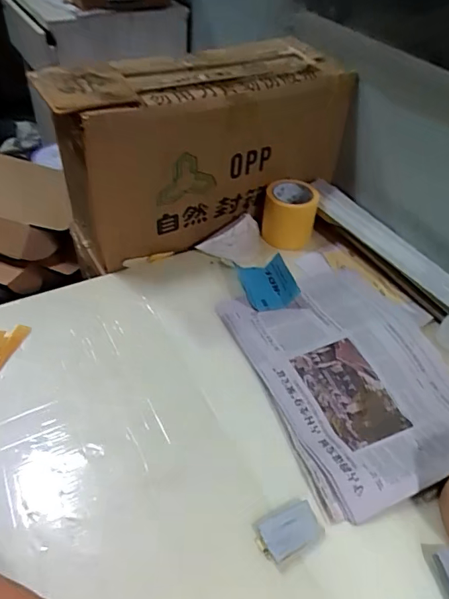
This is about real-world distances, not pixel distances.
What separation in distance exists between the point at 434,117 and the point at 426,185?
25.2 cm

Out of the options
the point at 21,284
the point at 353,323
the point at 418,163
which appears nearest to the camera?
the point at 353,323

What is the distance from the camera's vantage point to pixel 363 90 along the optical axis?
3.125ft

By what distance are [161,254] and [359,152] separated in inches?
23.37

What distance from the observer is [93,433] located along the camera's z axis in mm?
624

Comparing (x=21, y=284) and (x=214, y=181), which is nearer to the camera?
(x=214, y=181)

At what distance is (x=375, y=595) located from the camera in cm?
50.4

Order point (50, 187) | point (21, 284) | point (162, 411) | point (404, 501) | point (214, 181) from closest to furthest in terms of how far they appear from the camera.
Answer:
1. point (404, 501)
2. point (162, 411)
3. point (214, 181)
4. point (21, 284)
5. point (50, 187)

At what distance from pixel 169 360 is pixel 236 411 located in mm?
138

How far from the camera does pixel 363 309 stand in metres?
0.823

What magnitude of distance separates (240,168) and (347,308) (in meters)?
0.331

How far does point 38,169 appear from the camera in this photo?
1.401 metres

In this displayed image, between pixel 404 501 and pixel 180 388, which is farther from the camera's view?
pixel 180 388

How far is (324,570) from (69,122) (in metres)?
0.715

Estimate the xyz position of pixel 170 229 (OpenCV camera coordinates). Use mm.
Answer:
(-103, -134, 889)

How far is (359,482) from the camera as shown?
22.66 inches

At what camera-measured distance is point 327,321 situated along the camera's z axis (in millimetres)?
789

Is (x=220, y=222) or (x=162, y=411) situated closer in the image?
(x=162, y=411)

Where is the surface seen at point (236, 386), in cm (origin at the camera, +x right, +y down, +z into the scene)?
(1.7, 12.8, 68.4)

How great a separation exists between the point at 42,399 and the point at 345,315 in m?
0.503

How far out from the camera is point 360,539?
0.540 meters

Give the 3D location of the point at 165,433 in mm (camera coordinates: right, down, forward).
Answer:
(-80, 182, 630)

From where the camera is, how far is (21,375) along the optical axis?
0.675 metres
